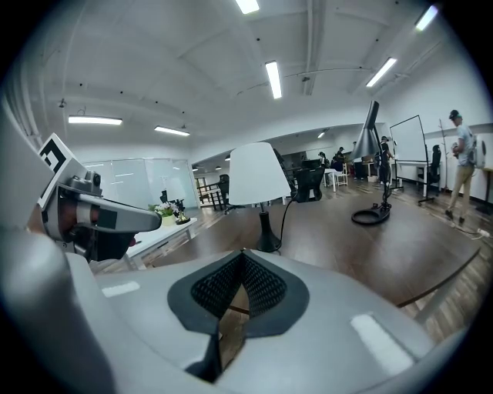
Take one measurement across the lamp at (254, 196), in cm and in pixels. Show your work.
Actual span ≈ 15.1 cm
Edges: (228, 196), (278, 197)
Apparent span = √((278 − 228)² + (197 − 196)²) = 50 px
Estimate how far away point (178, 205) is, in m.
0.91
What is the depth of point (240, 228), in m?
0.62
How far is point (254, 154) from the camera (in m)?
0.32
